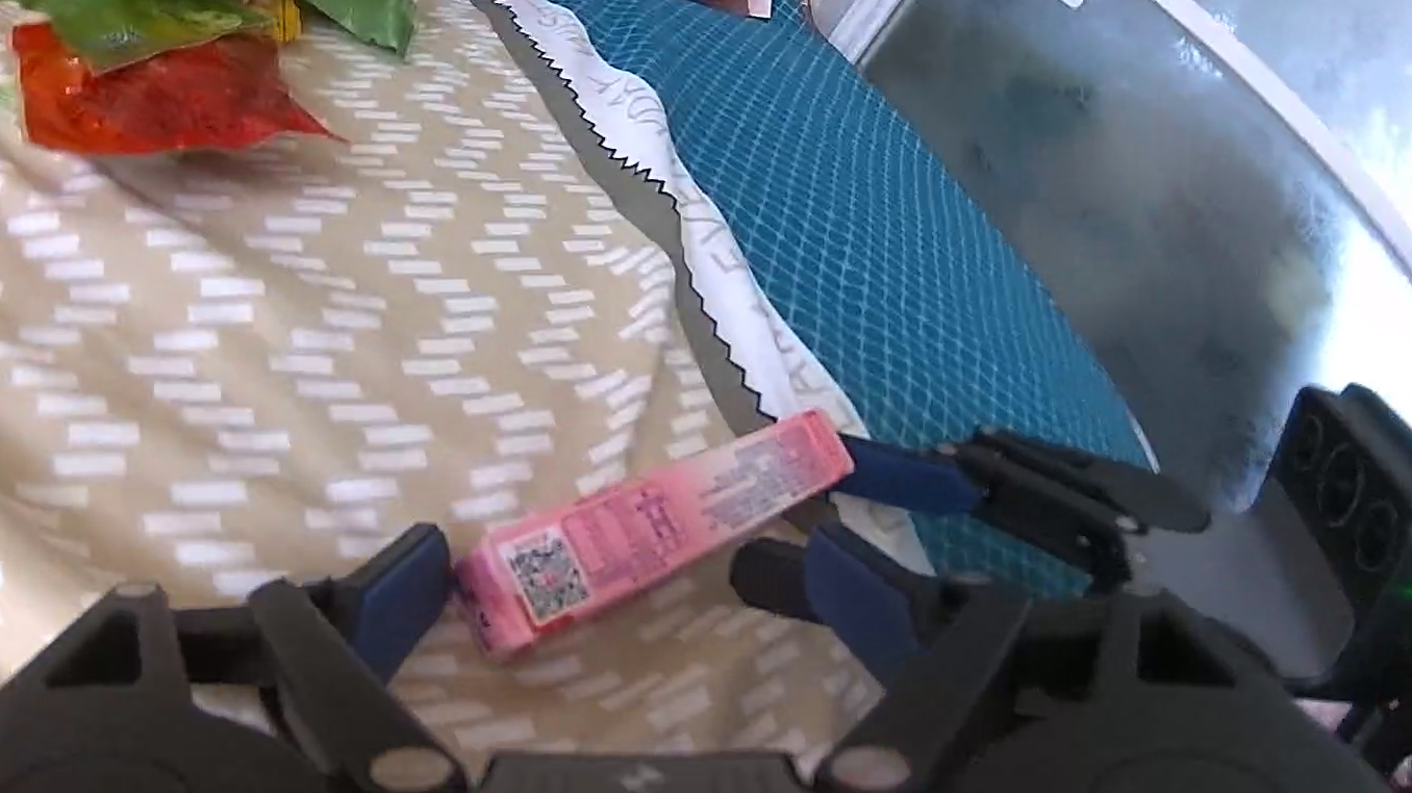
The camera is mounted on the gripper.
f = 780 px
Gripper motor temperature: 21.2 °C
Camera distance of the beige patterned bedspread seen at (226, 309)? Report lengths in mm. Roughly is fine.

165 mm

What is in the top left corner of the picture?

Shiny red and green packets

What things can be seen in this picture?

Pink box, patterned beige fabric, teal fabric, shiny red and green packets, black gripper parts

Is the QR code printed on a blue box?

No, the box with the QR code is pink.

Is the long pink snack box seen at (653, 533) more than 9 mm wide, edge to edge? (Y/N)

Y

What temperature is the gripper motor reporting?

The gripper motor is reporting 21.2 °C.

